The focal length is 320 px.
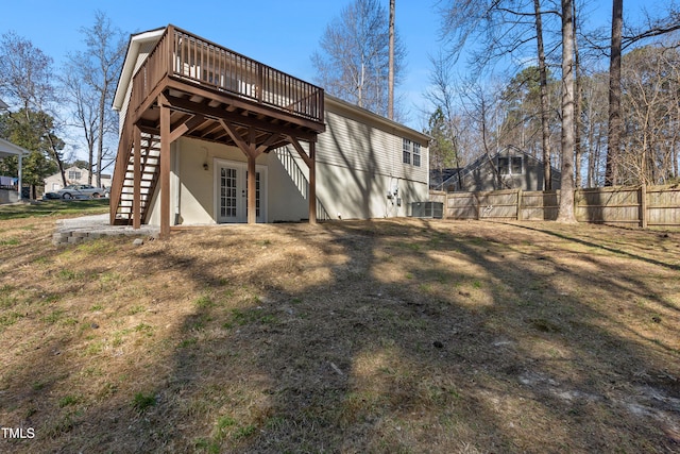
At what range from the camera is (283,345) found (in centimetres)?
287

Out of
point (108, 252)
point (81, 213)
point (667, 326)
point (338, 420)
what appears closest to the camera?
point (338, 420)

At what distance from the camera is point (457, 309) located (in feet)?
12.4

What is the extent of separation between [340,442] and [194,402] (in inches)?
40.0

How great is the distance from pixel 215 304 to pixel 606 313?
453cm

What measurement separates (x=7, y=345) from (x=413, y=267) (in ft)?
16.2

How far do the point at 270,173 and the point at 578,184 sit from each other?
20.0 meters

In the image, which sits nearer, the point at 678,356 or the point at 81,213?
the point at 678,356

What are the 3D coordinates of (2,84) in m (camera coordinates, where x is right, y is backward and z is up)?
(-24.29, -23.27, 10.25)

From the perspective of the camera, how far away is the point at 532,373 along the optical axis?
8.32 feet

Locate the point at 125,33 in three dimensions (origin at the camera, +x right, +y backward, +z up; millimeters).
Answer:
(-19057, -28766, 17213)

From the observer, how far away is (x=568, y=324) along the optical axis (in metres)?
3.46

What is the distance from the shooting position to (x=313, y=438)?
1.85m

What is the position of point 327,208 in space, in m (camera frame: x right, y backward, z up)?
(-0.46, -12.27, 0.69)

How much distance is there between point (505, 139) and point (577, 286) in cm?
2574

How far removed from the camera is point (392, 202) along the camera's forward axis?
15.4 meters

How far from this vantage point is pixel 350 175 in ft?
43.2

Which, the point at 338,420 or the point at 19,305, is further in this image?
the point at 19,305

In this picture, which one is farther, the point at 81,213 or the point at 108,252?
the point at 81,213

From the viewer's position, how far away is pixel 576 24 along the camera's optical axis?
47.4 feet

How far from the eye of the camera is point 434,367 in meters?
2.57

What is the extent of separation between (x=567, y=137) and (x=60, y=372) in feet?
47.3

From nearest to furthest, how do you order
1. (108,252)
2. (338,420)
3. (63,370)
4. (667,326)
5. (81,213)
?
1. (338,420)
2. (63,370)
3. (667,326)
4. (108,252)
5. (81,213)
